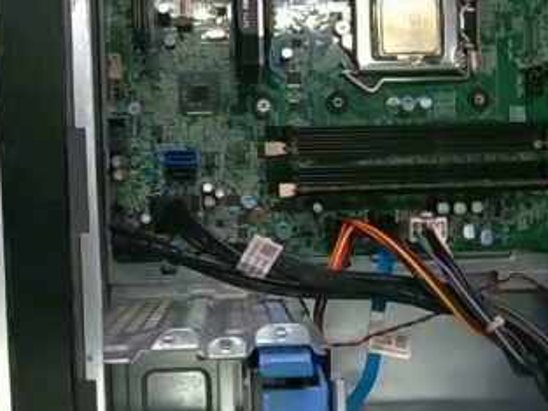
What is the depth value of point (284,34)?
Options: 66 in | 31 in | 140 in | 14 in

14 in

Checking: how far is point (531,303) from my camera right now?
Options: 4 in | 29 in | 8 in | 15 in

15 in

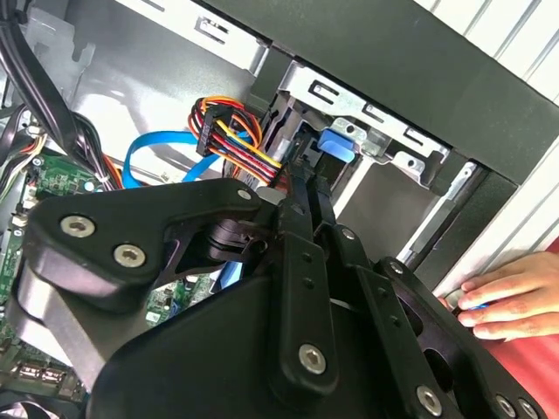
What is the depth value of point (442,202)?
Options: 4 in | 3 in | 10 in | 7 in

7 in

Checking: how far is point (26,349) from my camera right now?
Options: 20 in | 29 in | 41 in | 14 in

14 in

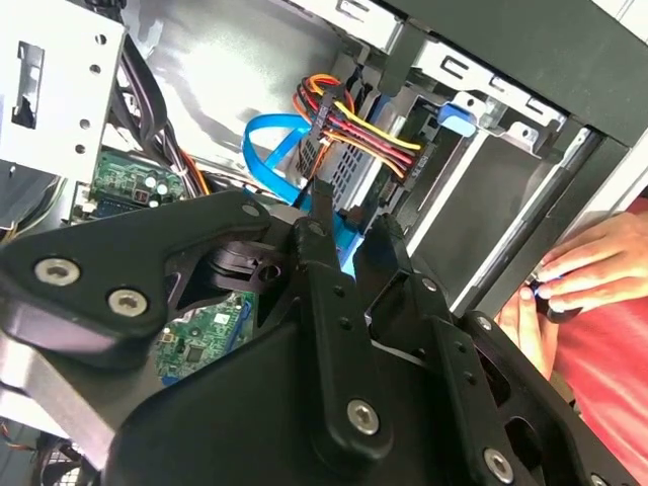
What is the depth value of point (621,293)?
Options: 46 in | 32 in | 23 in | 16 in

16 in

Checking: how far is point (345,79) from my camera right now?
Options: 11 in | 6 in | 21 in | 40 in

11 in

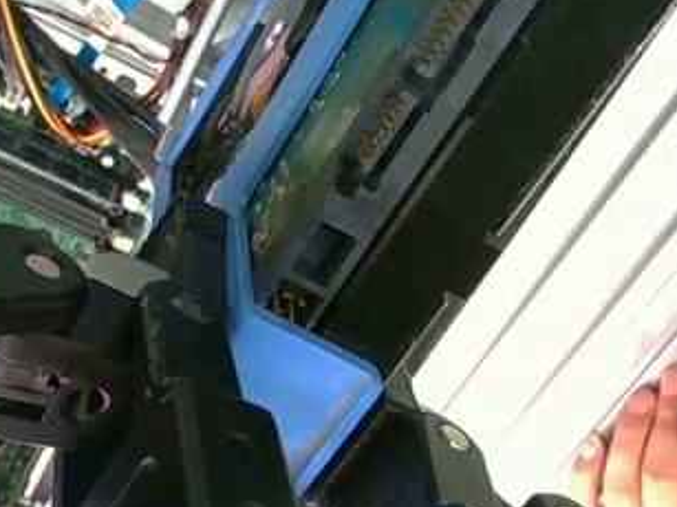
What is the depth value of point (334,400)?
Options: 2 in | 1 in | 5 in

5 in

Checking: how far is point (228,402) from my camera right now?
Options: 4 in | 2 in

4 in

